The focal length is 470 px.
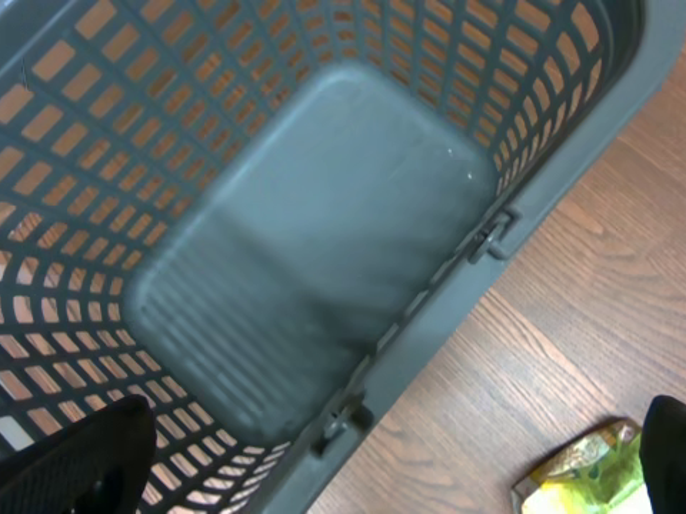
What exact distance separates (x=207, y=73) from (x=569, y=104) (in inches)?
11.02

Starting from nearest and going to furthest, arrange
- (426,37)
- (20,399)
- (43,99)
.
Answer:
(43,99) < (20,399) < (426,37)

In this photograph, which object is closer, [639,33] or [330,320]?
[639,33]

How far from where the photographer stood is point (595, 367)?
1.388 ft

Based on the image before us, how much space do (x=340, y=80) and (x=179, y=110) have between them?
0.584 ft

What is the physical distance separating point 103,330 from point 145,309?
0.048 meters

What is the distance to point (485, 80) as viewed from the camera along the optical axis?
1.178 ft

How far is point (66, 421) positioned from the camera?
1.047 ft

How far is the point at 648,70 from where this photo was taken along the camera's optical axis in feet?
0.621

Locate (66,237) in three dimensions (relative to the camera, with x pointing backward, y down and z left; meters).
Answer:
(-0.395, -0.015, 0.221)

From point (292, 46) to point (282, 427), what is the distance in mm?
356

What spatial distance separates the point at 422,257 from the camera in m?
0.455

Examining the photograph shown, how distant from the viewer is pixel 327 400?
1.460 feet

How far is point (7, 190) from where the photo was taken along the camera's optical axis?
33.0 cm

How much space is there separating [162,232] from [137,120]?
0.137 meters

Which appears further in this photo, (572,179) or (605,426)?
(605,426)

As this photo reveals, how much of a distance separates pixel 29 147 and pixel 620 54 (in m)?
0.356

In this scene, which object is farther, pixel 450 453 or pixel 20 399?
pixel 450 453

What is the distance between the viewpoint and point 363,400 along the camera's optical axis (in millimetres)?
189

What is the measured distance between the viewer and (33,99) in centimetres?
30.4

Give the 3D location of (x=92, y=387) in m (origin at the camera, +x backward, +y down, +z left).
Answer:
(-0.365, 0.098, 0.186)

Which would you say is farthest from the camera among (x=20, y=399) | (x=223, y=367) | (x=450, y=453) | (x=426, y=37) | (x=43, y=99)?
(x=223, y=367)

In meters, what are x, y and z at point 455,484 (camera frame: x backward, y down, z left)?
(-0.428, 0.216, -0.107)
